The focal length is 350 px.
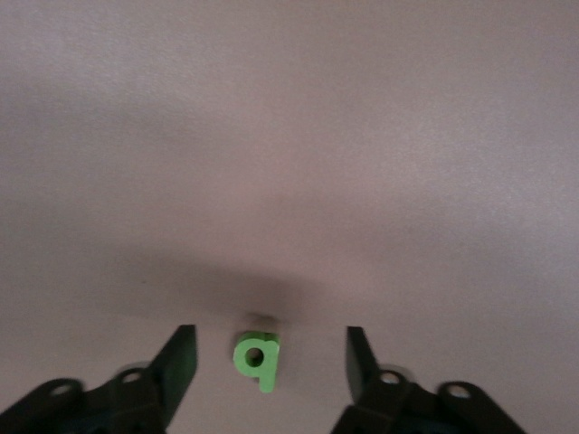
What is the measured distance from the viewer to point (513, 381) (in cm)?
20.2

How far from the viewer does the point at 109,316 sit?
19.2 centimetres

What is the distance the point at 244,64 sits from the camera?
167 mm

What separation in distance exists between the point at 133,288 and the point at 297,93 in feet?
0.439

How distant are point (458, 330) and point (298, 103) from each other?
151 mm

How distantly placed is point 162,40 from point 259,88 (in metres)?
0.050

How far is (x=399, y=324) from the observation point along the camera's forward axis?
19.4 centimetres

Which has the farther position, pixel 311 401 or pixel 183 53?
pixel 311 401

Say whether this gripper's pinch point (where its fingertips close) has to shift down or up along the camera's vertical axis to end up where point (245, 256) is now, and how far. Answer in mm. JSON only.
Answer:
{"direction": "up", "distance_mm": 43}

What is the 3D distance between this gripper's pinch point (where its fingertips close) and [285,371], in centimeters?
4.3

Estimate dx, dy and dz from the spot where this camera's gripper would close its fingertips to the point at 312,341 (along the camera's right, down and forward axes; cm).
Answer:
(2.2, 0.5, 3.2)

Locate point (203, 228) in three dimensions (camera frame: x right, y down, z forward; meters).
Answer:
(-0.047, 0.004, 0.183)

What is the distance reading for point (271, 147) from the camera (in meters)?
0.175

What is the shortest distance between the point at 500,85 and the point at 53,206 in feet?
0.765

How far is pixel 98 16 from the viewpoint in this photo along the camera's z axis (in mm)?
162

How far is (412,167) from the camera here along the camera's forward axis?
178mm

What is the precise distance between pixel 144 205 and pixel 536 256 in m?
0.210

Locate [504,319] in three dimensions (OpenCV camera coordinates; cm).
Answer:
(11.9, 5.5, 19.5)

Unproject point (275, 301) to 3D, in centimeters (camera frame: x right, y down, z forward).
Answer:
(-0.9, 4.4, 19.1)

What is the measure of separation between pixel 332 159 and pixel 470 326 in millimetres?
122

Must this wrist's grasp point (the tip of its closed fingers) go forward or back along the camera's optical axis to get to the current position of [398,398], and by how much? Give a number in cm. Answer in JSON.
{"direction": "back", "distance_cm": 6.3}

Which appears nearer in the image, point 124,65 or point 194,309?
point 124,65

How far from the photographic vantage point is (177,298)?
190 mm

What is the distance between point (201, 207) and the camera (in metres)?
0.181
